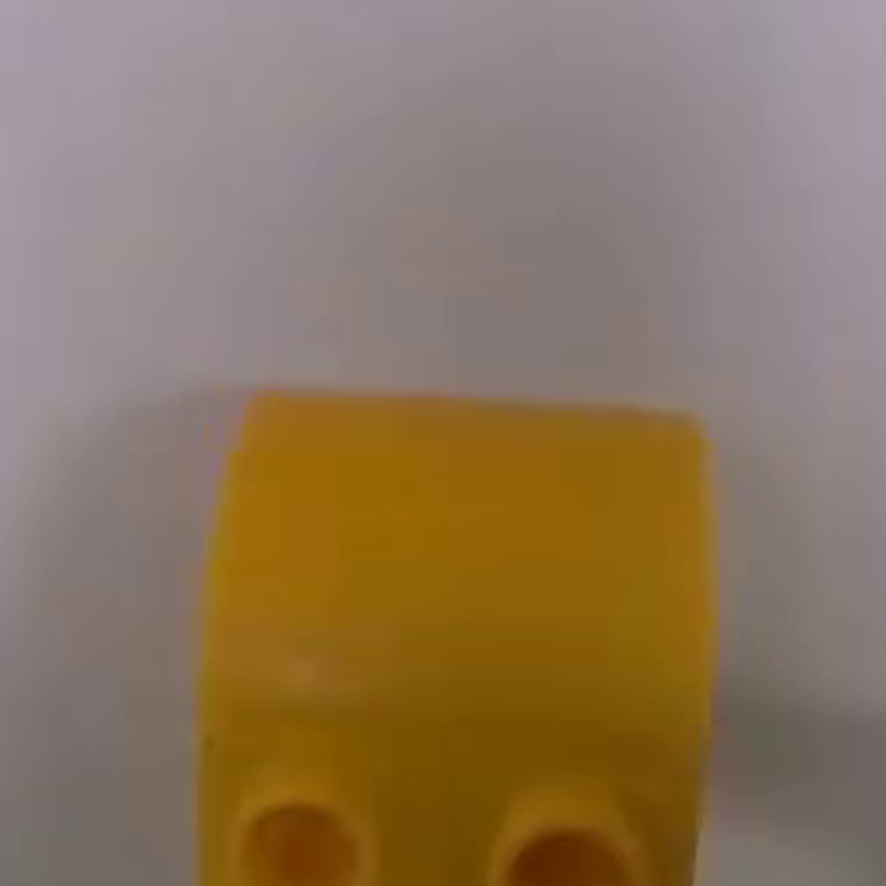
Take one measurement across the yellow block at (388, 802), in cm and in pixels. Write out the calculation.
Actual size ≈ 3.0 cm
Edge pixels: (198, 802), (700, 802)
Apparent size = 700 - 198 = 502 px
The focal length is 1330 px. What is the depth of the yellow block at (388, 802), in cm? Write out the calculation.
Depth = focal length * actual size / apparent size = 1330 * 3.0 / 502 = 7.9 cm
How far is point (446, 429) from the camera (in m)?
0.091
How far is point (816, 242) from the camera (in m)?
0.093
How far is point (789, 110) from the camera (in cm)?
9.1
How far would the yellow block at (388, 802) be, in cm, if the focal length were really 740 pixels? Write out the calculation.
Depth = focal length * actual size / apparent size = 740 * 3.0 / 502 = 4.4 cm
